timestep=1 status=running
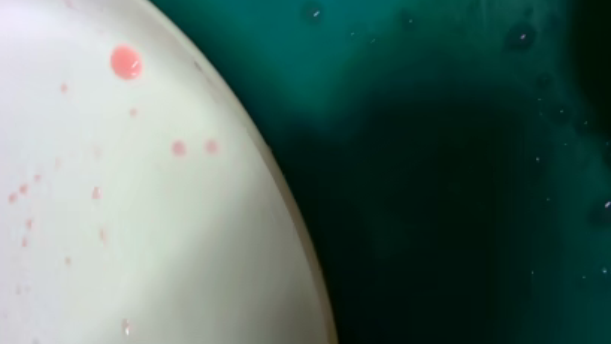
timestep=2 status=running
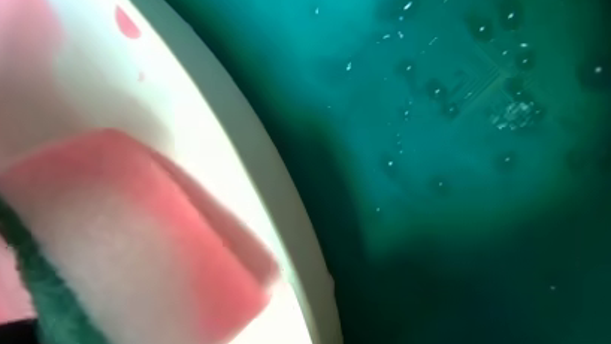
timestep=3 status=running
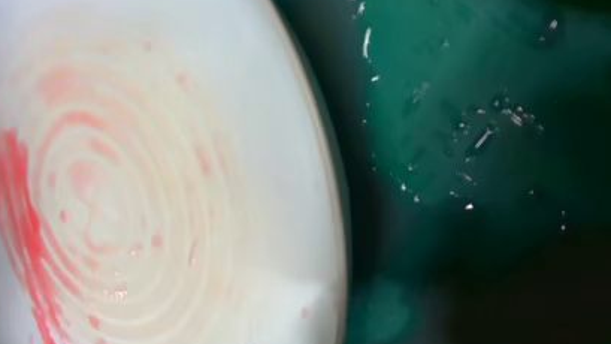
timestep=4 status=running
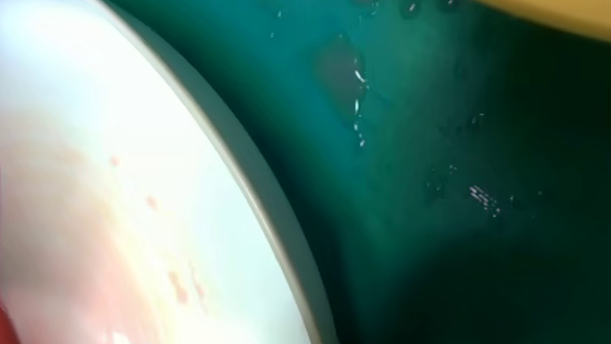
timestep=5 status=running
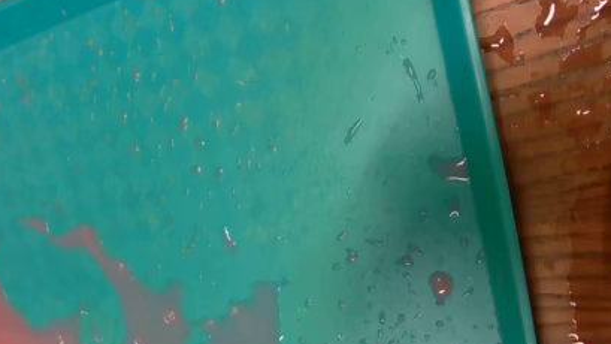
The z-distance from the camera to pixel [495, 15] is 17.7 cm.
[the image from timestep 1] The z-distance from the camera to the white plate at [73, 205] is 11.3 cm.
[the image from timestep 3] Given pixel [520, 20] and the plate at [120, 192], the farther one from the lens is the plate at [120, 192].
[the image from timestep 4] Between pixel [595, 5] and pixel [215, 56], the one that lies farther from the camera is pixel [215, 56].
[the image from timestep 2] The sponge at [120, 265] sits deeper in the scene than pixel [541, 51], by 2.5 cm.
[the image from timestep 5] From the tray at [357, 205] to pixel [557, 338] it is 10.0 cm.
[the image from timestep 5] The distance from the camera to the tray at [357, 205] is 20.9 cm.
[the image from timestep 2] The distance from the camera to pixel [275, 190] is 8.9 cm.
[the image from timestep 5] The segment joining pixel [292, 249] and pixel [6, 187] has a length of 17.4 cm.
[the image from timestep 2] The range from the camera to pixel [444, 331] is 8.4 cm.
